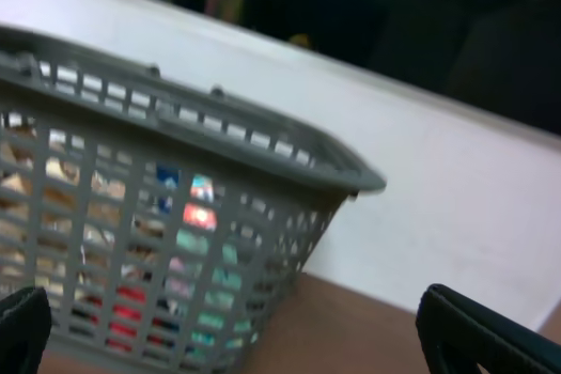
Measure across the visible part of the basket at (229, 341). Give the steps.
Physical span ≈ 36.5 cm
Edges: (68, 344), (150, 65)
Span in the image = √((150 - 68)² + (344 - 65)²) = 291 px
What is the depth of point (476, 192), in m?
0.59
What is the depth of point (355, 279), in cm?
67.3
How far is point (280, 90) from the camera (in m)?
0.59
